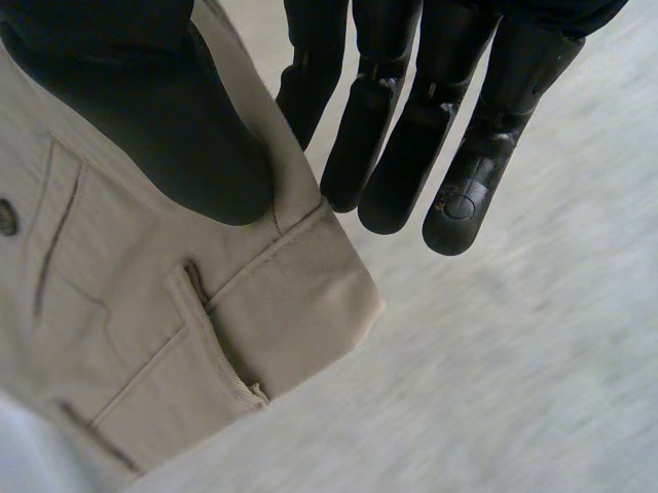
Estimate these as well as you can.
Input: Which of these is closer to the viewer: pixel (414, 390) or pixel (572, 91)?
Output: pixel (414, 390)
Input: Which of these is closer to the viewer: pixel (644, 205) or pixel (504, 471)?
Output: pixel (504, 471)
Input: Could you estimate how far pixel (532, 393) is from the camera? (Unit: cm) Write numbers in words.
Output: fifty-one centimetres
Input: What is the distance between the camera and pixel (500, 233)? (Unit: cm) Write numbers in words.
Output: fifty-five centimetres
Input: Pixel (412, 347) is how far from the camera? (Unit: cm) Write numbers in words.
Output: fifty-two centimetres
